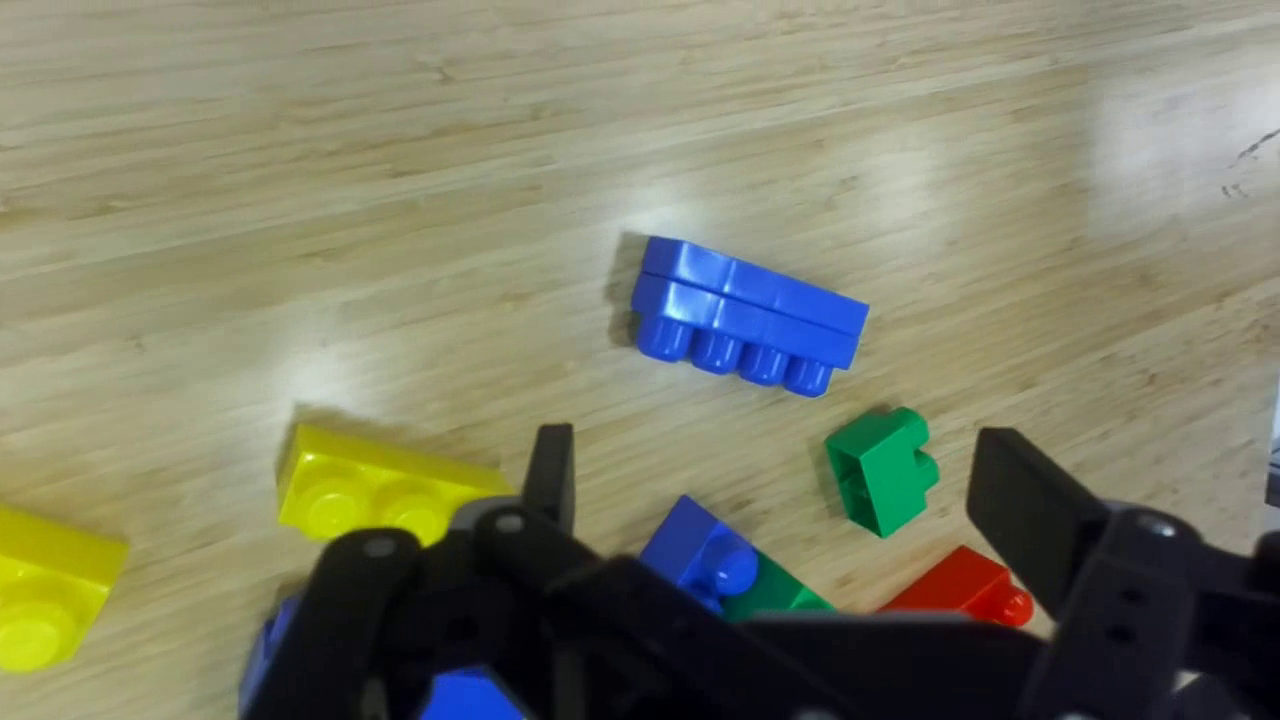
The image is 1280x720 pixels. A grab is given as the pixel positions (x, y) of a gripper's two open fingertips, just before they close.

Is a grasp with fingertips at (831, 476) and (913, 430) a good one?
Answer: Yes

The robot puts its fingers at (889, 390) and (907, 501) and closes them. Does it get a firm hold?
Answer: Yes

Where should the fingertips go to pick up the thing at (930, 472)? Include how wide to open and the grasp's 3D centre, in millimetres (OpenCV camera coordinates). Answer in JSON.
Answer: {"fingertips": [[848, 532], [872, 402]], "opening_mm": 89, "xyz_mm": [142, 68, 473]}

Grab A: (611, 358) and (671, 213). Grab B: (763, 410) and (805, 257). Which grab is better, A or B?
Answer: B

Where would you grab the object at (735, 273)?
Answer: [[720, 392], [765, 250]]

